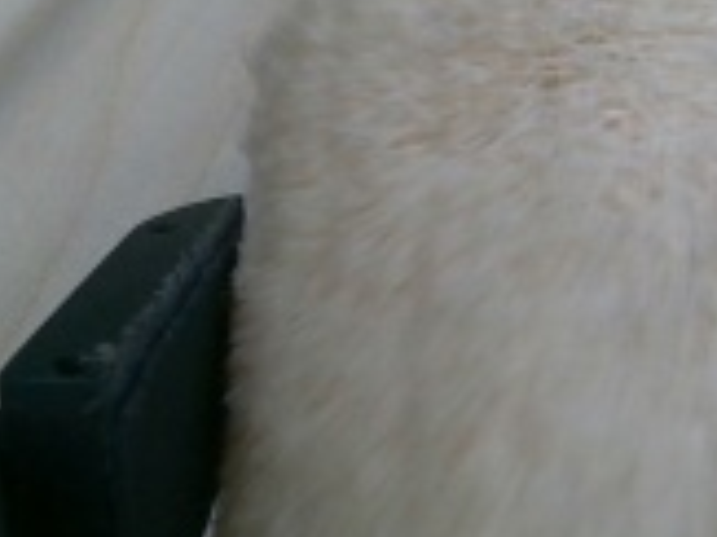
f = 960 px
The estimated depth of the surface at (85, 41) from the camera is sixteen centimetres.
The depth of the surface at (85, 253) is fifteen centimetres.
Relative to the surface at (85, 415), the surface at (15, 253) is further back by eight centimetres.
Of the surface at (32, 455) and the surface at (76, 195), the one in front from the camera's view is the surface at (32, 455).
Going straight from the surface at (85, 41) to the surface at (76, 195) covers three centimetres.
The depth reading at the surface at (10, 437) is seven centimetres.
